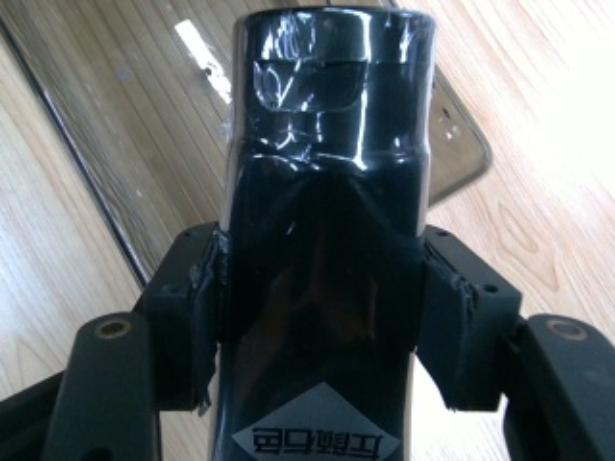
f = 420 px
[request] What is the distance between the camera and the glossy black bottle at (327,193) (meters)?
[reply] Roughly 0.074 meters.
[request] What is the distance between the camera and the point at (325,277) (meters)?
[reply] Roughly 0.076 meters.
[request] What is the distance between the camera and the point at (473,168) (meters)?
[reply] Roughly 0.186 meters.
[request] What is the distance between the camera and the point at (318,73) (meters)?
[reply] Roughly 0.072 meters.
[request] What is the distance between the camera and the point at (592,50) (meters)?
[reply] Roughly 0.283 meters.
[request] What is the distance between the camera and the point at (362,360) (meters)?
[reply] Roughly 0.078 meters.
